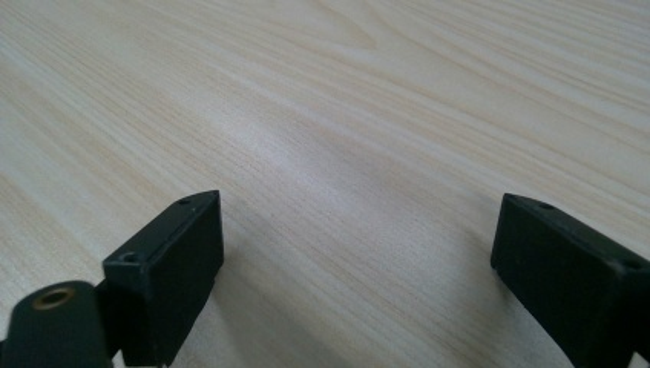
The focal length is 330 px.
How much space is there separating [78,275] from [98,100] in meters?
0.071

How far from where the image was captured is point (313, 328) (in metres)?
0.094

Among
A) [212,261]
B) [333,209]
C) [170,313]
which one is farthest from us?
[333,209]

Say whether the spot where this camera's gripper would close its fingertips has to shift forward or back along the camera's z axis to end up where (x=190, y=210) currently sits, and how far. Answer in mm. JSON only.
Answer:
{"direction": "back", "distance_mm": 40}

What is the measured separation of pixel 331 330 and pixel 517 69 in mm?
131

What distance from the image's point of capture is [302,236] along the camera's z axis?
0.107 meters

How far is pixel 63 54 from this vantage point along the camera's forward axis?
0.146 meters

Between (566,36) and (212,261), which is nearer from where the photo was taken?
(212,261)

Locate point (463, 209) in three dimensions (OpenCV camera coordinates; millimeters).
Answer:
(47, 9, 113)

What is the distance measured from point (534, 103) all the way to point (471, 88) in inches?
1.00

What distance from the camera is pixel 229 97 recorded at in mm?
134

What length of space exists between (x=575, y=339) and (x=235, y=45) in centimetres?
15.3

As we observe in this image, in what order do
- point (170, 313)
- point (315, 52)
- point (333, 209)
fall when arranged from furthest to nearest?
point (315, 52)
point (333, 209)
point (170, 313)

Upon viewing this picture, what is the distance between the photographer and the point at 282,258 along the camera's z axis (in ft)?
0.342

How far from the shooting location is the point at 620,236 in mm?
108

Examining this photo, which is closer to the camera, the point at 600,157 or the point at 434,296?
the point at 434,296

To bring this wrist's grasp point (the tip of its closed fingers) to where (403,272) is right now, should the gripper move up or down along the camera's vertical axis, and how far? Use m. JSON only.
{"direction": "down", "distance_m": 0.021}

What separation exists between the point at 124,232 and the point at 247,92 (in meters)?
0.068

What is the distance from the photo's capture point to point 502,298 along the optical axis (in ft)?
0.326

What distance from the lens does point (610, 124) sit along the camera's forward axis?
0.421 feet

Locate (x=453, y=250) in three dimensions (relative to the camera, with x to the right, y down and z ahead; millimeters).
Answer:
(41, 21, 106)

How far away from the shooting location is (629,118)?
0.130 meters

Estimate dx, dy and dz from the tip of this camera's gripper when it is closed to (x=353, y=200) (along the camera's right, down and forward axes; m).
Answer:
(0.001, -0.001, 0.001)

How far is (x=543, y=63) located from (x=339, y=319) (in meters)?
0.138

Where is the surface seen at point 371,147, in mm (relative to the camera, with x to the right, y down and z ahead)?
(17, -13, 123)

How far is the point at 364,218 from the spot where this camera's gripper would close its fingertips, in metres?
0.007
